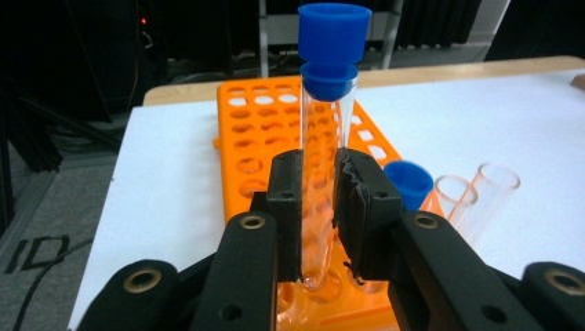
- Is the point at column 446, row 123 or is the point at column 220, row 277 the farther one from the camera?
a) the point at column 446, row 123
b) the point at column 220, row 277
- a
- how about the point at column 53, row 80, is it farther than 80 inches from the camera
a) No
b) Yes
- a
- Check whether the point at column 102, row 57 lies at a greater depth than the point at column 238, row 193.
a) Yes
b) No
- a
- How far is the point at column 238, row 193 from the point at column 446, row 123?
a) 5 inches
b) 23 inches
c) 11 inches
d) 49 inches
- c
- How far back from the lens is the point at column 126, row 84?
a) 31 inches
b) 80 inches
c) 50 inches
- c
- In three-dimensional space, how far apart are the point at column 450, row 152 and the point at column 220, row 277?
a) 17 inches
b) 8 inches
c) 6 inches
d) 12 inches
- d
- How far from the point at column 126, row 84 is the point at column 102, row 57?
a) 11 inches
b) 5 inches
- b
